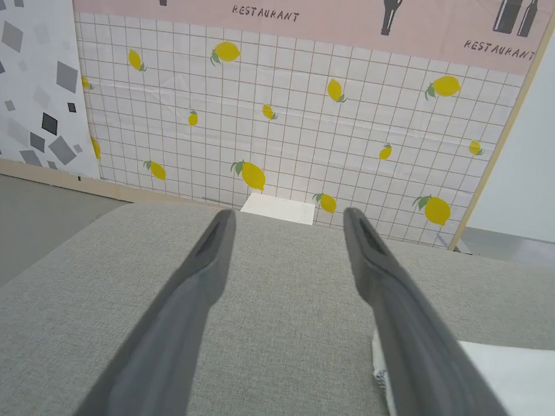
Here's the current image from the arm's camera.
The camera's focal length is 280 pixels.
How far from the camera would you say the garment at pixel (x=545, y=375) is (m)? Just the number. 0.235
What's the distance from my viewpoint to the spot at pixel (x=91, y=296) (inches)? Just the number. 10.6
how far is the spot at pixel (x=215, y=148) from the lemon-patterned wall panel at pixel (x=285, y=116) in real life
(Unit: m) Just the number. 0.250
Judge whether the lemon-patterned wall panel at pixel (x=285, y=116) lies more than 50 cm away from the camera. yes
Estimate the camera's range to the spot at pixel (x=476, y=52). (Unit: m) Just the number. 0.678
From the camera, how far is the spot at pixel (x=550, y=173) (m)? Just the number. 0.938
